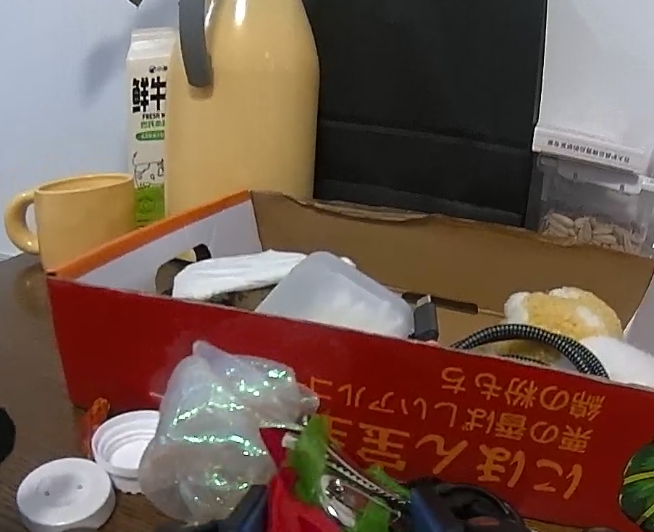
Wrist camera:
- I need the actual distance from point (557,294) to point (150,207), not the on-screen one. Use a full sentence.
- A straight line from point (557,294) to point (150,207) would be 45.0 cm long.
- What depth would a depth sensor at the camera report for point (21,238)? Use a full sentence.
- In this image, the depth of point (21,238) is roughly 47.1 cm.
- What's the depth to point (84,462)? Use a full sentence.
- In camera coordinates, point (84,462) has a depth of 19.3 cm.
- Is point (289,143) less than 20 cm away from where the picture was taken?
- No.
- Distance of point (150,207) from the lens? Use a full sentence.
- Point (150,207) lies at roughly 58.8 cm from the camera.
